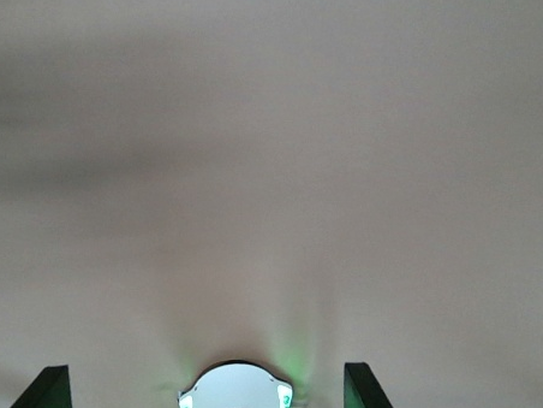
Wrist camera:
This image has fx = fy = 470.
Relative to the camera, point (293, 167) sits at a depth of 0.61 meters.
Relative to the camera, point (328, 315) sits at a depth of 0.73 meters.
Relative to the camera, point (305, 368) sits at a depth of 0.77 meters.
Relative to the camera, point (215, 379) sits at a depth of 0.73 meters.
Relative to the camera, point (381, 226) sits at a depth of 0.66 meters.
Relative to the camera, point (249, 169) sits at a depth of 0.60 meters.
